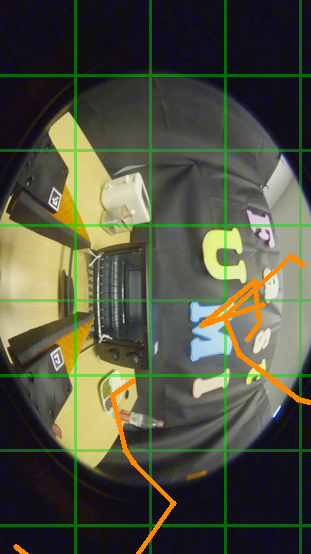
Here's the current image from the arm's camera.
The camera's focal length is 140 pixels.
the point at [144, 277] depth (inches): 15
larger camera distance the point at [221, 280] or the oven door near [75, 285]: point at [221, 280]
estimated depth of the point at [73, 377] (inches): 10
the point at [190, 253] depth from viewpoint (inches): 31
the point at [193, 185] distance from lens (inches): 31
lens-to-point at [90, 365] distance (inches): 13
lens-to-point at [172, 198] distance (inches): 32
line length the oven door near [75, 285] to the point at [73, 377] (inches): 11
